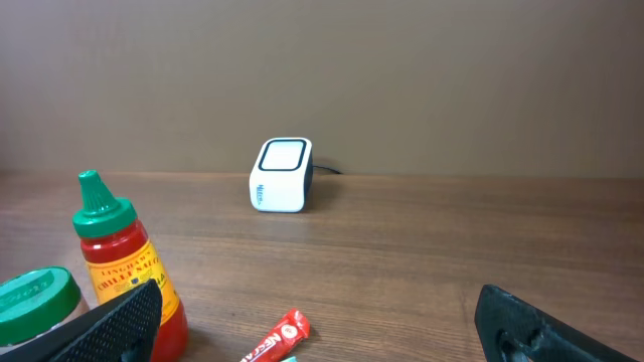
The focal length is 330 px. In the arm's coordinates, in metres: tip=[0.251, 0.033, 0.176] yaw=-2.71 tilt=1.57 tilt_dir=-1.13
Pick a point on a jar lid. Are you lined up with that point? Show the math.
Jar lid: pixel (41, 293)
Going straight down, the gripper lands: below the picture
Error right in the picture ≈ -0.237 m
Error up in the picture ≈ 0.129 m
Picture right, in the arm's axes = (cos(yaw), sin(yaw)) = (cos(-2.71), sin(-2.71)) = (-0.908, -0.418)
Picture up, in the arm's axes = (-sin(yaw), cos(yaw)) = (0.418, -0.908)
Move = error right · picture right + error up · picture up = -0.237 · (-0.908, -0.418) + 0.129 · (0.418, -0.908) = (0.269, -0.018) m
Goal = tip + move = (0.251, 0.033) + (0.269, -0.018) = (0.520, 0.015) m
Distance to move = √(0.269² + (-0.018)²) = 0.270 m
Lined up (within 0.02 m)? 0.270 ≥ 0.02, so no
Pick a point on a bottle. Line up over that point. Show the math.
Bottle: pixel (119, 252)
Going straight down, the gripper lands: below the picture
Error right in the picture ≈ -0.152 m
Error up in the picture ≈ 0.121 m
Picture right, in the arm's axes = (cos(yaw), sin(yaw)) = (cos(-2.71), sin(-2.71)) = (-0.908, -0.418)
Picture up, in the arm's axes = (-sin(yaw), cos(yaw)) = (0.418, -0.908)
Move = error right · picture right + error up · picture up = -0.152 · (-0.908, -0.418) + 0.121 · (0.418, -0.908) = (0.189, -0.046) m
Goal = tip + move = (0.251, 0.033) + (0.189, -0.046) = (0.440, -0.013) m
Distance to move = √(0.189² + (-0.046)²) = 0.195 m
Already lined up (within 0.02 m)? 0.195 ≥ 0.02, so no
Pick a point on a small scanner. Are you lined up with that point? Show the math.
Small scanner: pixel (283, 170)
Going straight down, the gripper lands: below the picture
Error right in the picture ≈ -0.070 m
Error up in the picture ≈ 0.409 m
Picture right, in the arm's axes = (cos(yaw), sin(yaw)) = (cos(-2.71), sin(-2.71)) = (-0.908, -0.418)
Picture up, in the arm's axes = (-sin(yaw), cos(yaw)) = (0.418, -0.908)
Move = error right · picture right + error up · picture up = -0.070 · (-0.908, -0.418) + 0.409 · (0.418, -0.908) = (0.235, -0.342) m
Goal = tip + move = (0.251, 0.033) + (0.235, -0.342) = (0.486, -0.309) m
Distance to move = √(0.235² + (-0.342)²) = 0.415 m
Lined up (within 0.02 m)? 0.415 ≥ 0.02, so no
